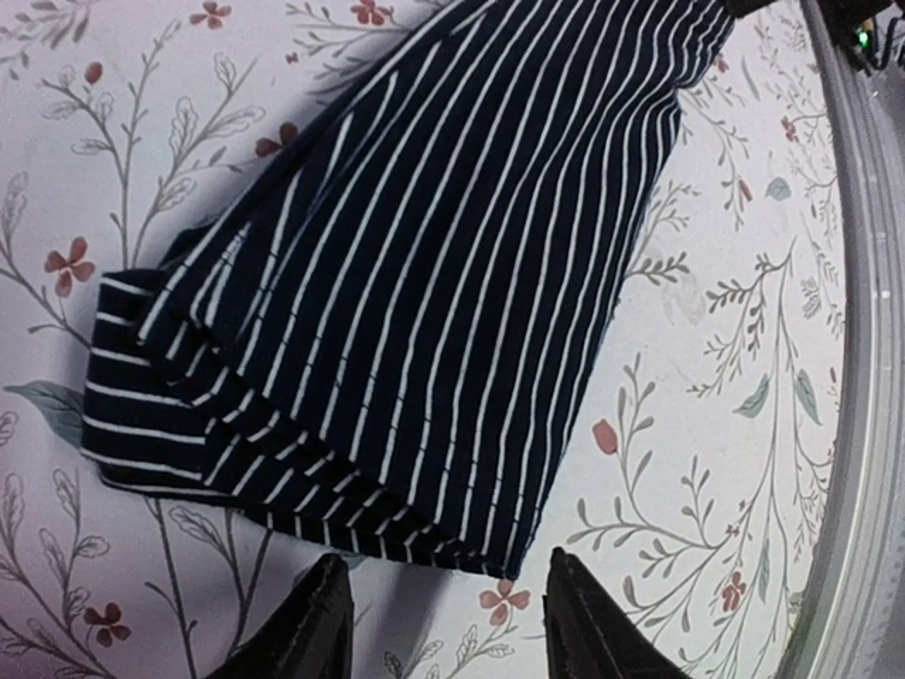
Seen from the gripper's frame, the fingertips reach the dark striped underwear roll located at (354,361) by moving 0.7 inches left, 1.7 inches up and 0.7 inches forward.
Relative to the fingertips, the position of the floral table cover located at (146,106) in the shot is higher.
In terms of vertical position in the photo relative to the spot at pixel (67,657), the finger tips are further up.
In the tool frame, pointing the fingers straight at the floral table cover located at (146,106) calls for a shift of 3.2 inches left and 3.8 inches up.
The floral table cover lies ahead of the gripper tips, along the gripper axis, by 2.1 inches.
